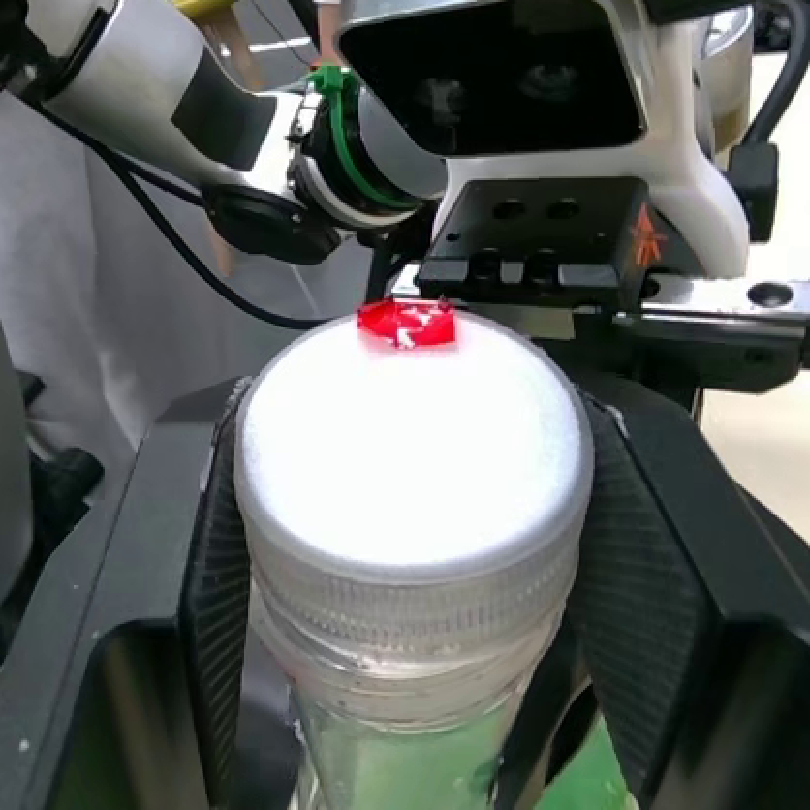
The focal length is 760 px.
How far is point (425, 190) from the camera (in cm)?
29.5
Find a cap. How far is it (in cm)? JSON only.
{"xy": [409, 444], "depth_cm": 7.6}
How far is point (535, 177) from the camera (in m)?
0.140
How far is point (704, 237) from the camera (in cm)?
13.9
